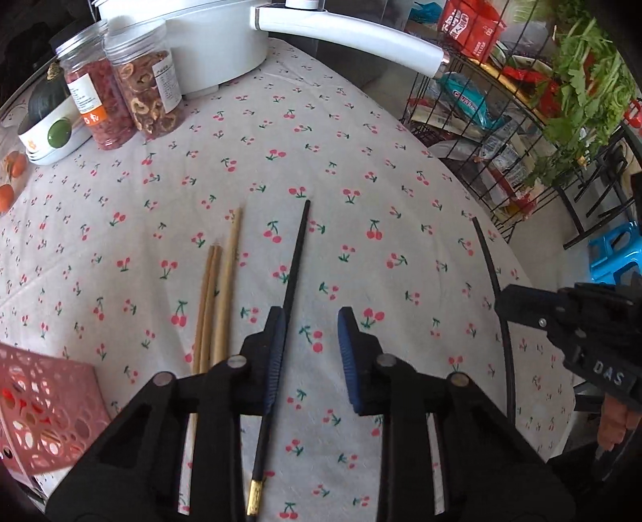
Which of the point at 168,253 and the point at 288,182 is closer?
the point at 168,253

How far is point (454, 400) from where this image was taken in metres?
0.056

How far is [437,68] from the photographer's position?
0.168m

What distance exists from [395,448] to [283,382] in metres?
0.101

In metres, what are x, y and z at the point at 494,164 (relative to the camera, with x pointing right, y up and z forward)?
(0.273, 0.132, 0.274)

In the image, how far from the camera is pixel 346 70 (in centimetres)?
56.6

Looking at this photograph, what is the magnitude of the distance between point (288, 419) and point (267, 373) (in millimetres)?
74

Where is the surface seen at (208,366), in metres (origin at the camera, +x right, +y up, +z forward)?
(-0.062, -0.069, 0.130)

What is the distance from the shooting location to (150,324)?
135mm

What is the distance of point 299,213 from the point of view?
18.2 cm

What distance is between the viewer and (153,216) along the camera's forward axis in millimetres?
167

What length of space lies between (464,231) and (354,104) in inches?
7.42

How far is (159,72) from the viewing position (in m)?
0.142

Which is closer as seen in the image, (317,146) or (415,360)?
(415,360)

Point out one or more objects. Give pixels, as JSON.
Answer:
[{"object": "pink perforated basket", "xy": [43, 406]}, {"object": "gold band", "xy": [254, 497]}, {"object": "long handle", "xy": [344, 36]}]

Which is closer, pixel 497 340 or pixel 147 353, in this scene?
pixel 147 353

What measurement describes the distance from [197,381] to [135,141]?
255 mm

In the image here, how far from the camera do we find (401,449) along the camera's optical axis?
0.140ft
